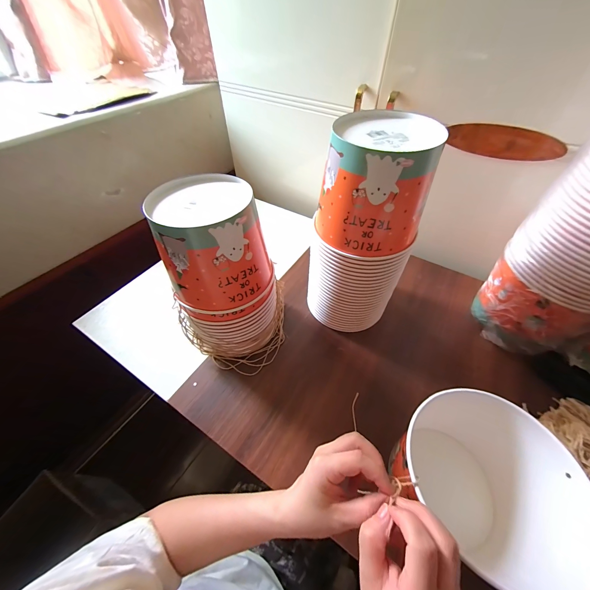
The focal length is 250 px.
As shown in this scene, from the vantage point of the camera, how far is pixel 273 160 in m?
0.908

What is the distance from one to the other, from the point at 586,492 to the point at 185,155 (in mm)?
1173

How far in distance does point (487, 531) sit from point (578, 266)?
36.2 centimetres

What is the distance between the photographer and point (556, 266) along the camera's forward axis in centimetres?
35.1

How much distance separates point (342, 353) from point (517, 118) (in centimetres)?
58.6

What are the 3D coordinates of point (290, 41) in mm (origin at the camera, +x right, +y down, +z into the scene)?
(-12, -723, 713)

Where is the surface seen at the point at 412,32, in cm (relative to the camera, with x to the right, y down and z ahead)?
(23.0, -51.5, 49.2)

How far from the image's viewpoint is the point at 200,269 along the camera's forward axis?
312mm

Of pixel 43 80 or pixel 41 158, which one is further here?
pixel 43 80

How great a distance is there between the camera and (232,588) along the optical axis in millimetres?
384

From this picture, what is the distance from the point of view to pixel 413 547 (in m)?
0.178

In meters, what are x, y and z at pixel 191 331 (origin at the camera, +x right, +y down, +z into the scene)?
(-0.181, 0.063, 0.438)

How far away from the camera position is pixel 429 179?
0.981ft

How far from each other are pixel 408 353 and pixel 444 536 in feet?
1.001

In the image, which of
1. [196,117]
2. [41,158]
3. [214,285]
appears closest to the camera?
[214,285]

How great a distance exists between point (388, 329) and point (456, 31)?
0.588 metres

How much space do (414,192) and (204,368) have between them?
0.422 m

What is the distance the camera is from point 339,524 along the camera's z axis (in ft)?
0.727

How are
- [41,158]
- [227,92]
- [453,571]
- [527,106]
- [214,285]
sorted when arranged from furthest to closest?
[227,92] > [41,158] > [527,106] > [214,285] > [453,571]

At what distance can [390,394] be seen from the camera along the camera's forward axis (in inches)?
16.33

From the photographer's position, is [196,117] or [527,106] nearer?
[527,106]

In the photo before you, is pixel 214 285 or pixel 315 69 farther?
pixel 315 69

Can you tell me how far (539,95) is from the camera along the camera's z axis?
1.555 feet
